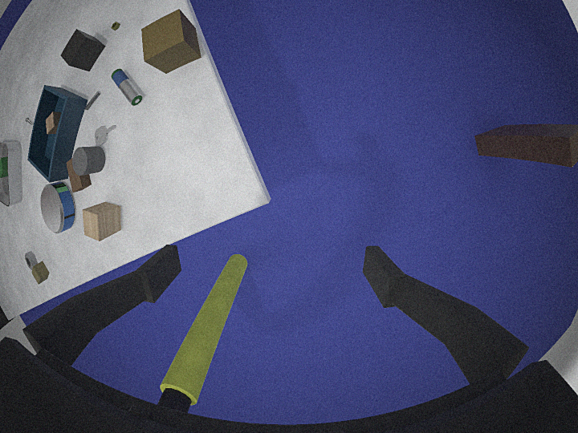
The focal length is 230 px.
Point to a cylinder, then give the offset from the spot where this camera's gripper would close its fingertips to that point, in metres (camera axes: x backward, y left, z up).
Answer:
[88, 160], offset (-0.089, 0.247, 0.095)

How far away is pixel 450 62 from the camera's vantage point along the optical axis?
740 millimetres

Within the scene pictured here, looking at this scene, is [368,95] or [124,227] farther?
[368,95]

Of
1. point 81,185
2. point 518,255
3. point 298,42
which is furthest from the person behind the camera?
point 518,255

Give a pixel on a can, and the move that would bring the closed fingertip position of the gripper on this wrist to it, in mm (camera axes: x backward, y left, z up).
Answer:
(58,207), offset (-106, 349, 38)

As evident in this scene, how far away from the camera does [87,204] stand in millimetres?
256

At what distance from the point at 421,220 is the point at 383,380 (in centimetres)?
125.3

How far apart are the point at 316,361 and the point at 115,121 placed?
1.475 meters

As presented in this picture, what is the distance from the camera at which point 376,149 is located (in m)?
0.879

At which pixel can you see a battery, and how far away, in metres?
(127, 87), 0.198 metres

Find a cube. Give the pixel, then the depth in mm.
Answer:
[170, 42], 160 mm

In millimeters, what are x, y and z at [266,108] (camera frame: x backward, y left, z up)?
(-844, 93, 437)

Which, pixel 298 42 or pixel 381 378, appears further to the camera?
pixel 381 378

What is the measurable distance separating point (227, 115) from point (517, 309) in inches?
97.72

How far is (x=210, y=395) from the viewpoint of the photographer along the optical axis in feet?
4.487

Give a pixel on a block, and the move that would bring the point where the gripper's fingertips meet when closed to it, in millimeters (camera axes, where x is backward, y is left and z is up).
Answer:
(101, 220), offset (-102, 226, 18)

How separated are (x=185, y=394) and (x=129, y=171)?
1.466ft

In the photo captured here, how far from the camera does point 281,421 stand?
146.8 centimetres

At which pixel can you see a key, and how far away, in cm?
(103, 134), 22.6 cm

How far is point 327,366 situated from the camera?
1.219 meters

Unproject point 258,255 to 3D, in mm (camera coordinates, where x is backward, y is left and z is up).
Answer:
(-1011, 136, -176)

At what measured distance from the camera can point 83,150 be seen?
0.199 m

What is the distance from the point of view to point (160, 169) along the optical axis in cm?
24.4
